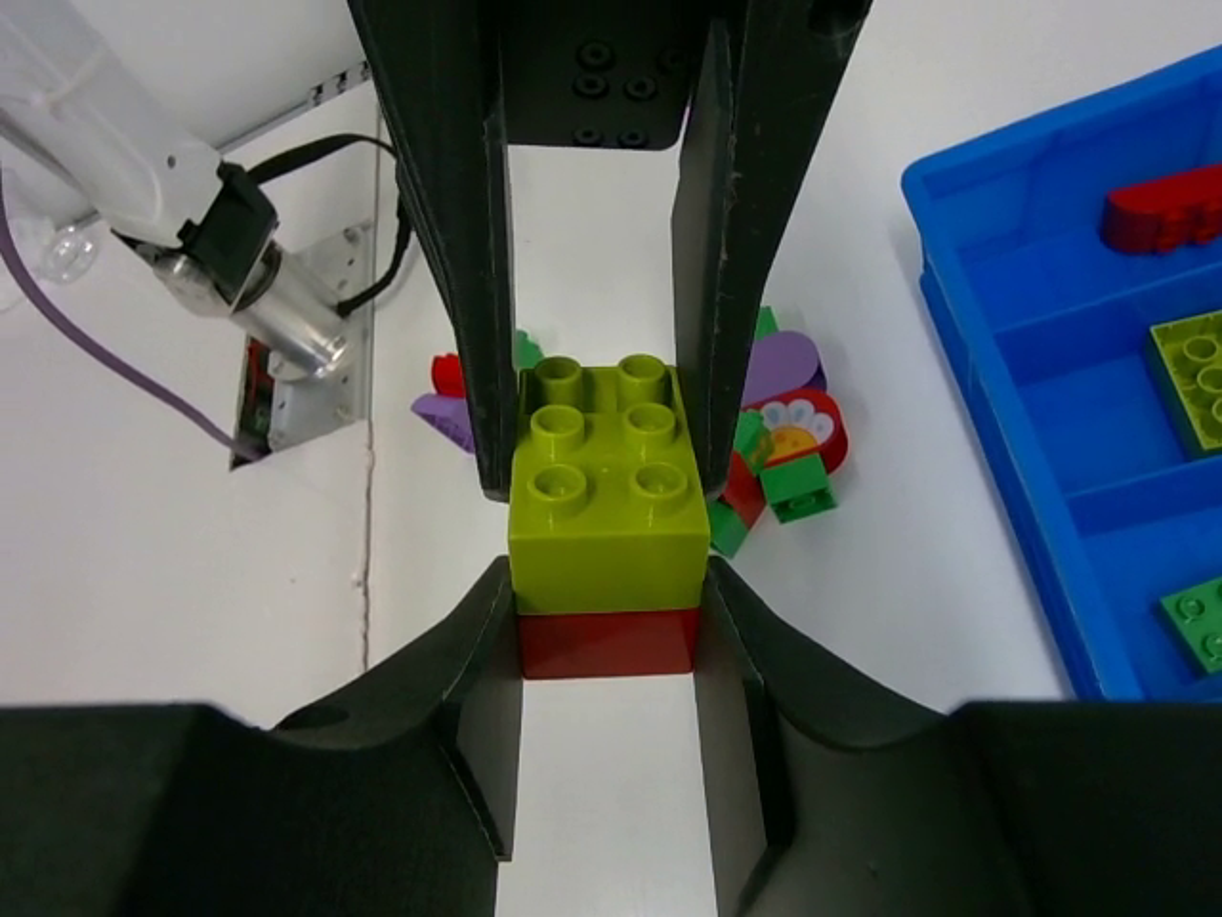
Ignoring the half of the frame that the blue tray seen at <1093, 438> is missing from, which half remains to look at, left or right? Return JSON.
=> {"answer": "right"}
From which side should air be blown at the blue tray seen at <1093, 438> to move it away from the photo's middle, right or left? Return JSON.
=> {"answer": "left"}
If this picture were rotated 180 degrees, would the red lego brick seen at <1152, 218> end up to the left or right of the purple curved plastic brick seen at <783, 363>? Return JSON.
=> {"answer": "left"}
